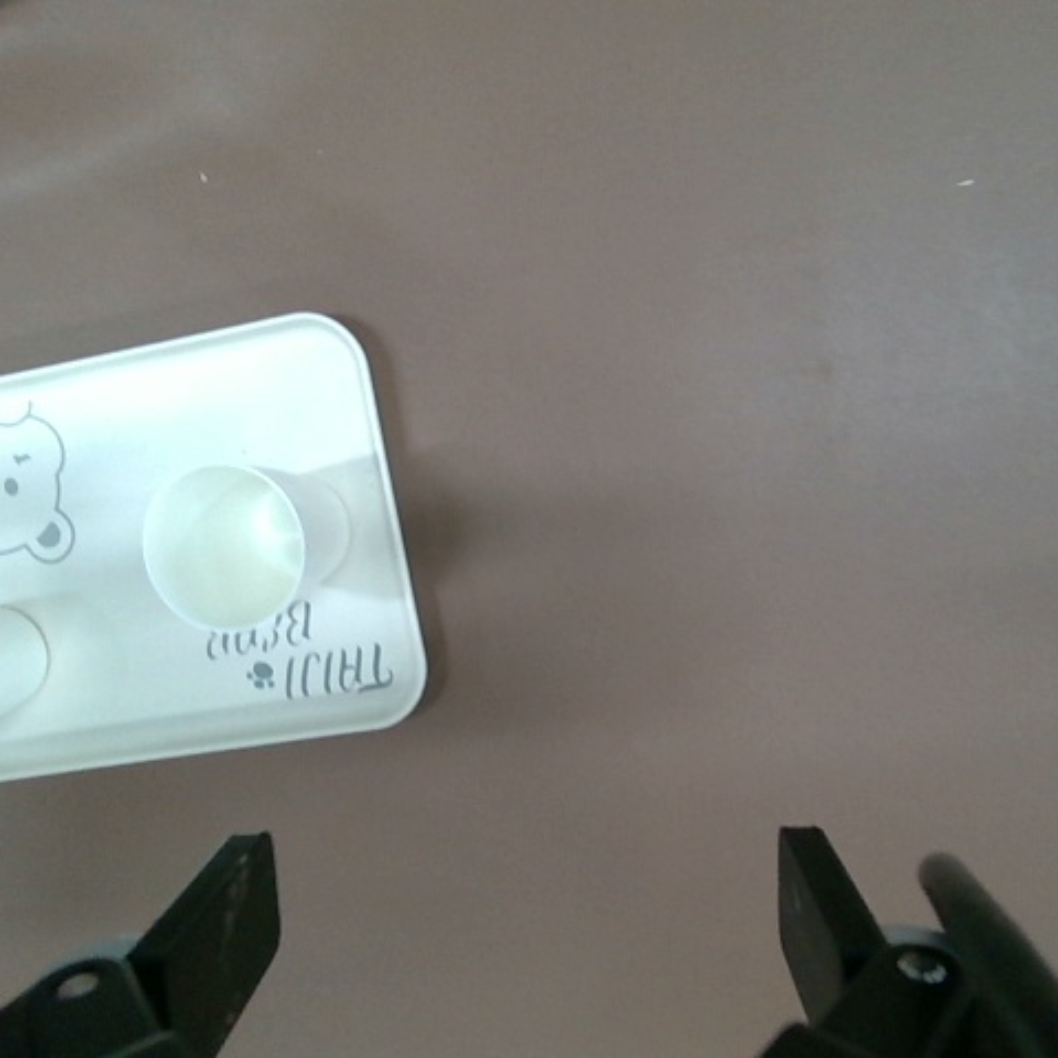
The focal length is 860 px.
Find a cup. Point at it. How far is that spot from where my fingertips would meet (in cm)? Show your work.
Where the fingertips would meet: at (526, 843), depth ~ 16.4 cm
Cup: at (228, 547), depth ~ 45.4 cm
Ahead = object depth - fingertip depth = 45.4 - 16.4 = 29.0 cm
Right of the fingertips ~ -17.8 cm
Down from the fingertips ~ -5.2 cm
Straight-line distance = sqrt(ahead**2 + right**2 + down**2) = sqrt(29.0**2 + (-17.8)**2 + (-5.2)**2) = 34.4 cm
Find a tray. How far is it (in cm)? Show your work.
Location: (162, 397)
Edges: (99, 357), (155, 759)
Size in pixels = sqrt((155 - 99)**2 + (759 - 357)**2) = 406 px
True size ~ 22.5 cm
Depth = focal length * true size / size in pixels = 860 * 22.5 / 406 = 47.7 cm
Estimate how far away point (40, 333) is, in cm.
46.2
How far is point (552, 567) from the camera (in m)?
0.45
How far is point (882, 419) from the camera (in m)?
0.42
